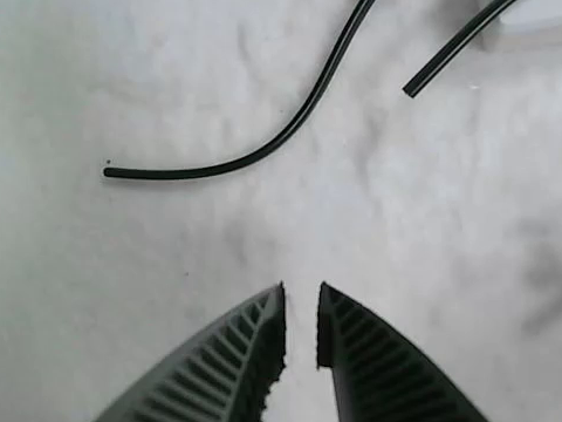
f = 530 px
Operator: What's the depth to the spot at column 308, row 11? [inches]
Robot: Close to 6.1 in.
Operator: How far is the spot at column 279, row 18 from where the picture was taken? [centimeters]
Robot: Roughly 15.7 cm.
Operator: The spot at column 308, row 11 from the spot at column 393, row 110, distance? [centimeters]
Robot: It's about 3.9 cm.
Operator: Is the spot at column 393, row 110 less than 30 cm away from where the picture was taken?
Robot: yes
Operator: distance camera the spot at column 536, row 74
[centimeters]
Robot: 14.2 cm.
